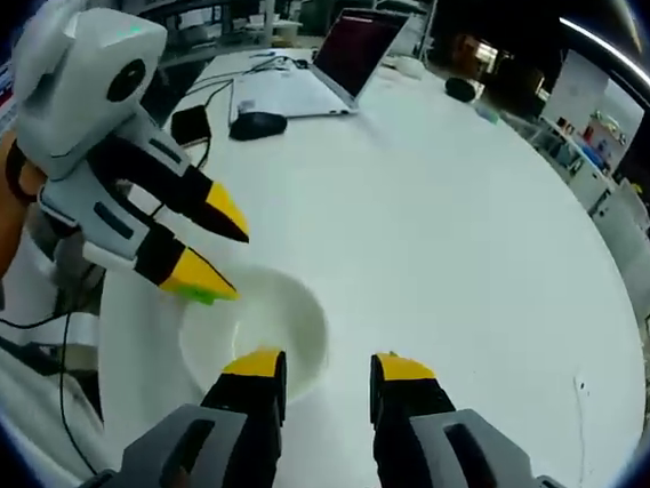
- Please report the distance between the lens and the point at <258, 281>. (Unit: metres) Round it. Answer in a sentence.
- The point at <258, 281> sits about 0.17 m away.
- Would the point at <271, 209> be more than 0.1 m from the camera in this shot?
- Yes
- Give me the range from the camera to the point at <409, 178>. (Unit: metres) Round it. Tell me briefly.
- 0.34 m from the camera.
- The point at <470, 95> closer than 0.5 m to the lens?
- No
